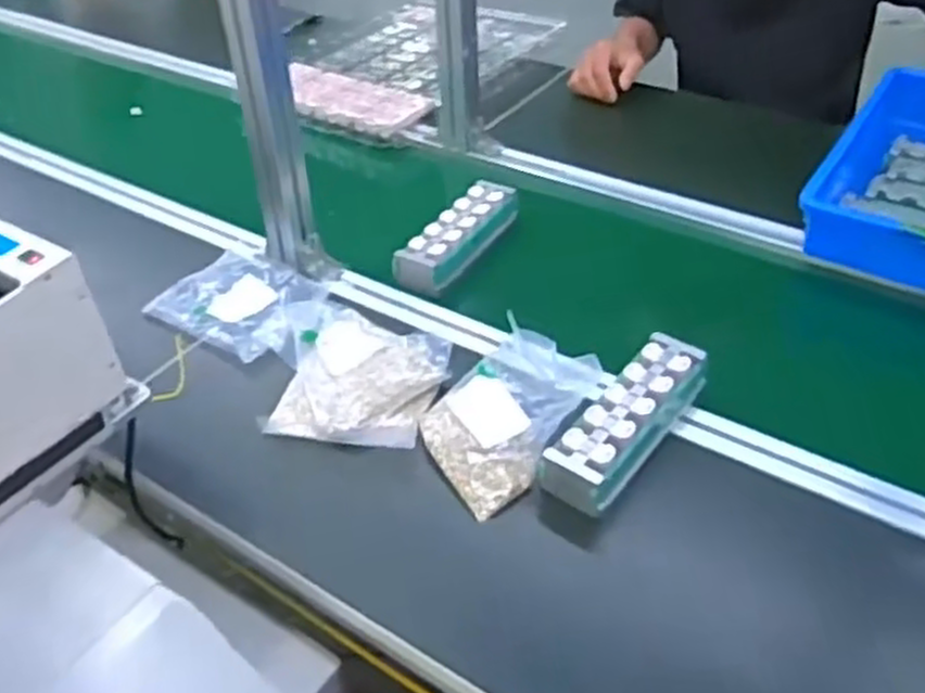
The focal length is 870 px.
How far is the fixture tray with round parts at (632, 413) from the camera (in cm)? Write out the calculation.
Opposite edges: (692, 346), (558, 498)
Physical size ≈ 17.6 cm
Apparent size = √((692 − 558)² + (498 − 346)²) = 203 px
Distance from the camera = focal length × physical size ÷ apparent size = 870 × 17.6 ÷ 203 = 75.4 cm
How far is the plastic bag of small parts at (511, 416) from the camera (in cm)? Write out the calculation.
Opposite edges: (595, 355), (468, 509)
Physical size ≈ 17.4 cm
Apparent size = √((595 − 468)² + (509 − 355)²) = 200 px
Distance from the camera = focal length × physical size ÷ apparent size = 870 × 17.4 ÷ 200 = 75.7 cm
